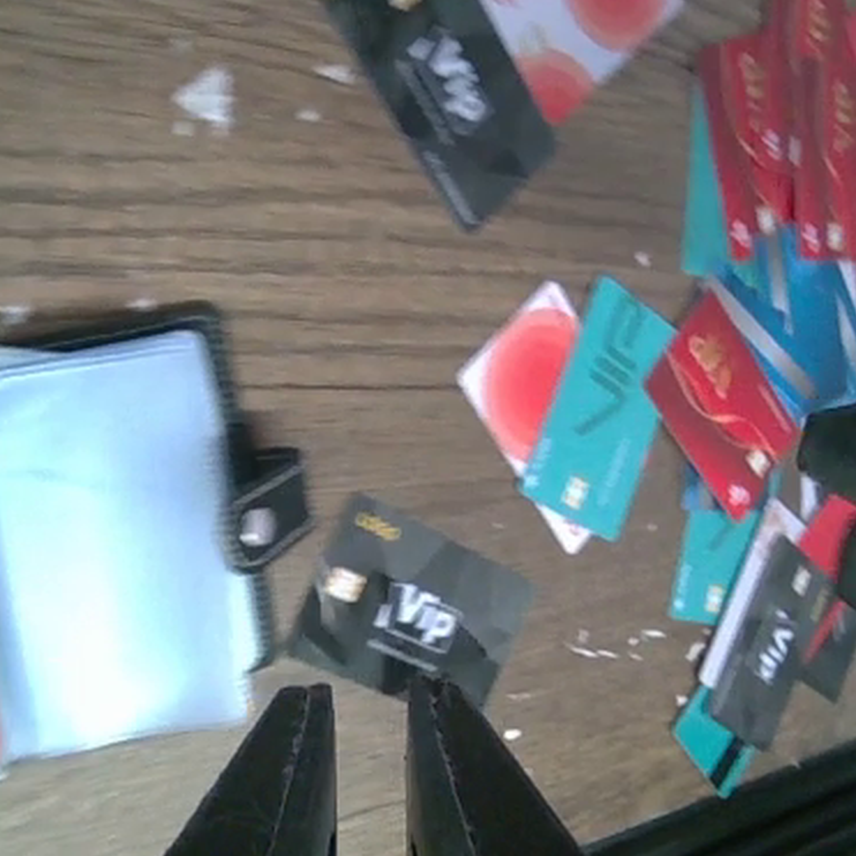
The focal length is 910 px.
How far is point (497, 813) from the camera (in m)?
0.064
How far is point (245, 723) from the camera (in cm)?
26.3
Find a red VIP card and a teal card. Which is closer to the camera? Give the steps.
Red VIP card: pixel (718, 404), depth ≈ 36.5 cm
Teal card: pixel (584, 467), depth ≈ 32.9 cm
Depths: 32.9 < 36.5
Closer to the camera: teal card
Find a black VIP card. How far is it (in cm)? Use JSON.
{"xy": [411, 17], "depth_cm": 27.6}
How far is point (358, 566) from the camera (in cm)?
28.1
